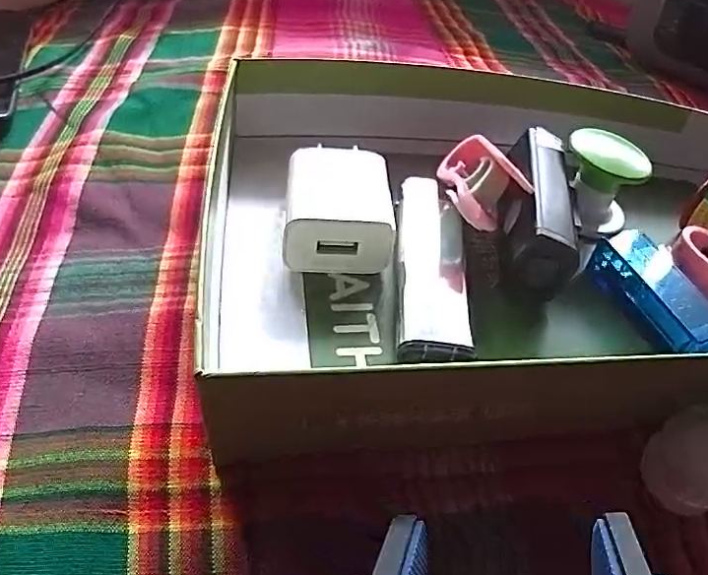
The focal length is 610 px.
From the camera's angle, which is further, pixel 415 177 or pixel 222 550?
pixel 415 177

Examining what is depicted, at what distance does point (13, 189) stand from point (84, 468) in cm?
13.2

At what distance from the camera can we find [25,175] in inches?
8.62

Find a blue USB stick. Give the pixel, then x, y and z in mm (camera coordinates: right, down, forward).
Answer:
(665, 293), at (99, 0, 176)

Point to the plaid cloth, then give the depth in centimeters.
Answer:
(13, 396), 15.0 centimeters

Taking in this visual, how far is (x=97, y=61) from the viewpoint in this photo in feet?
0.958

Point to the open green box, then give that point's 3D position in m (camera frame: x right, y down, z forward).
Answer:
(468, 412), at (0.026, 0.028, 0.135)

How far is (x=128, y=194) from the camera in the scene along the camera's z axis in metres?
0.211

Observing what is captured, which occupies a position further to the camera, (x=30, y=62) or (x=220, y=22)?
(x=220, y=22)

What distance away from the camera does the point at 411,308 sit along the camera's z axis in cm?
16.8

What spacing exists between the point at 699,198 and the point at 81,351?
224 millimetres

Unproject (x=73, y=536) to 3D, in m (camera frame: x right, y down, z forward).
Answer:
(-0.070, 0.054, 0.124)

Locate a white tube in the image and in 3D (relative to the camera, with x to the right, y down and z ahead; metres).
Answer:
(433, 277), at (0.023, -0.003, 0.178)

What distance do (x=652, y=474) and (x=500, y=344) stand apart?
5.9cm

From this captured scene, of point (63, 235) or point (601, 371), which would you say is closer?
point (601, 371)

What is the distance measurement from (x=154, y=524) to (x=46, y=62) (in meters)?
0.271

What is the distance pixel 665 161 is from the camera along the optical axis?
0.867 ft

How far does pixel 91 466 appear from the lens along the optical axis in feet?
0.452

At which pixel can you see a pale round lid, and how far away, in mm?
[694,474], 131 mm

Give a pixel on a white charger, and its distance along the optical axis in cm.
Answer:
(333,210), 17.8 cm

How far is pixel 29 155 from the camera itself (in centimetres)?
22.9

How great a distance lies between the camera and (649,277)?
0.594 feet

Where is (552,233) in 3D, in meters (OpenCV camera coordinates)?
(0.058, -0.017, 0.172)
